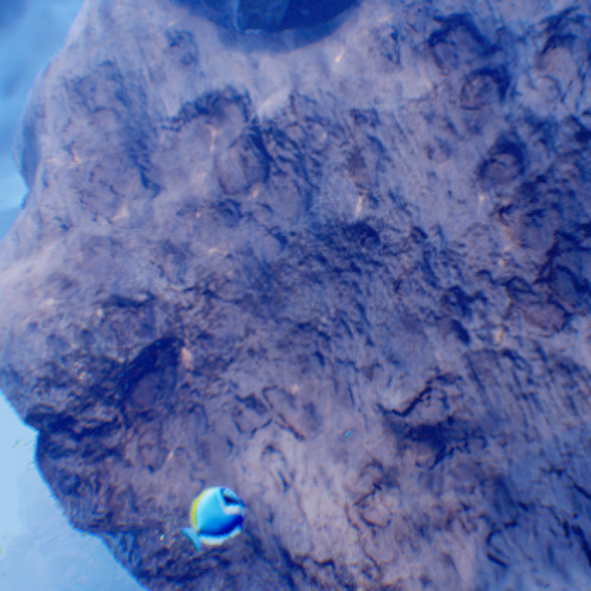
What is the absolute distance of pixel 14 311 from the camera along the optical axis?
5.83 meters

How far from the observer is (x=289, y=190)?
583 centimetres

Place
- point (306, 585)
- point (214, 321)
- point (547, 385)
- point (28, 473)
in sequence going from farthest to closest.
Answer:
point (28, 473) > point (214, 321) > point (306, 585) > point (547, 385)

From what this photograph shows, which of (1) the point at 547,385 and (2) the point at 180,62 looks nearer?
(1) the point at 547,385

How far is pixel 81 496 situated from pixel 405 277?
3536mm

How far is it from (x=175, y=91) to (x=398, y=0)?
2.87 m

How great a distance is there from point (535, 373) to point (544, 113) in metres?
2.37

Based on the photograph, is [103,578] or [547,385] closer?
[547,385]

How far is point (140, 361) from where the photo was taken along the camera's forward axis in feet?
19.2

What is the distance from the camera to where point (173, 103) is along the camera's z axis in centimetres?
665

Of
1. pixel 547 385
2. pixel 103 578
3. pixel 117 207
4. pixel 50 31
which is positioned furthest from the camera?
pixel 103 578

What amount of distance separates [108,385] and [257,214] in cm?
218

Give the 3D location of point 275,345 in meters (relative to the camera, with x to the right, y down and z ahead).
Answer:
(-0.16, 0.49, 5.91)

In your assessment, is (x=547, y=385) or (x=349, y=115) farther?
(x=349, y=115)

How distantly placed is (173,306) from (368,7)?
3996 mm

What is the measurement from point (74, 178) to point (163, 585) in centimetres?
427

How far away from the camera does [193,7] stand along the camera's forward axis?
7.09 m

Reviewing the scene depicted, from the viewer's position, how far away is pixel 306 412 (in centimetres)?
564

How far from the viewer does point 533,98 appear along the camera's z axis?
4669 mm

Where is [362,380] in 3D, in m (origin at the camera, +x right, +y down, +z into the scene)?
(0.70, 0.81, 5.47)

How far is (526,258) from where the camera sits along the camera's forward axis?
4715 mm

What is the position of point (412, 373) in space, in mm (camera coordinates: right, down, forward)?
(1144, 725, 5218)

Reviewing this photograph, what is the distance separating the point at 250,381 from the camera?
585 centimetres
